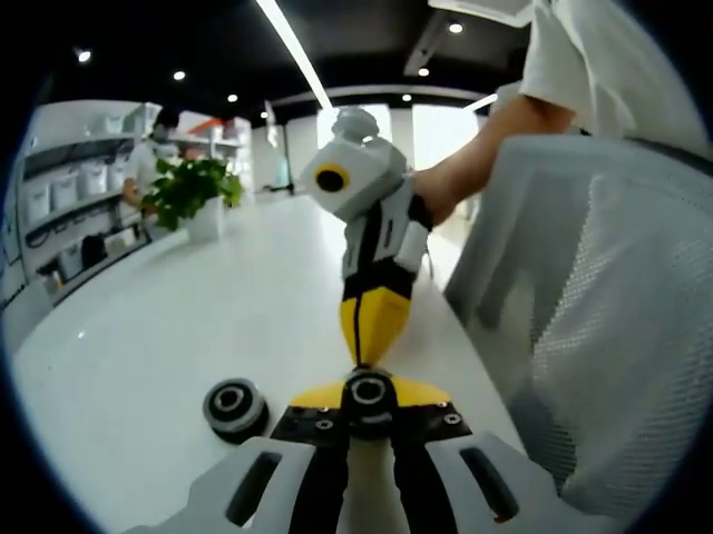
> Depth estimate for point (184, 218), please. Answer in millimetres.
It's 555 mm away.
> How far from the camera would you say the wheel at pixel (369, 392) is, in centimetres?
Its depth is about 12 cm.
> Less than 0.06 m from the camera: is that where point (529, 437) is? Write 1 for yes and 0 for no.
0
